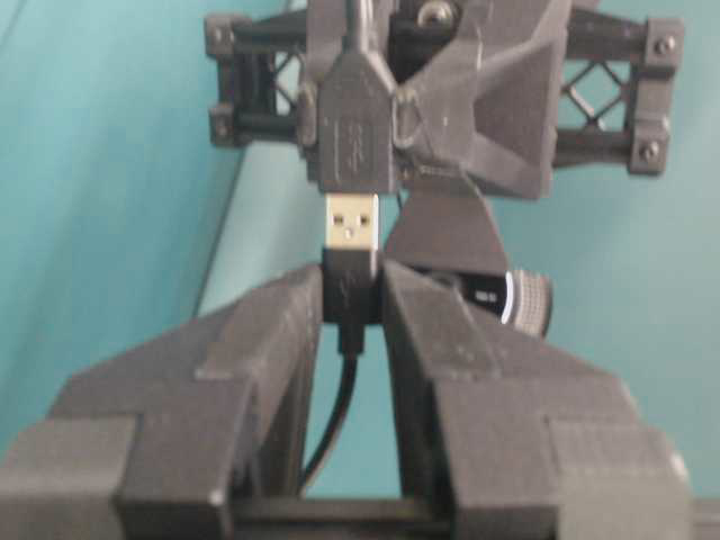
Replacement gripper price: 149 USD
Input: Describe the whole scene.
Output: Two dark gripper fingers reach up from the bottom of the photo and pinch a black cable connector, which meets a metal USB plug above it. Another dark robotic gripper or fixture is at the top, with a black device with a ridged silvery end behind. The background is a plain teal surface with a paler band.
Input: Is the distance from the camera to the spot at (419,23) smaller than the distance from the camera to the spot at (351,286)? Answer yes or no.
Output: No
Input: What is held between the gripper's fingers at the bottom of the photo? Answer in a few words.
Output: A black connector on a cable
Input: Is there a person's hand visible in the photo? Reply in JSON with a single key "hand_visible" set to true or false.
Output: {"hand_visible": false}
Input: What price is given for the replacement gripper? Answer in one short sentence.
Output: The replacement gripper is priced at 149 USD.
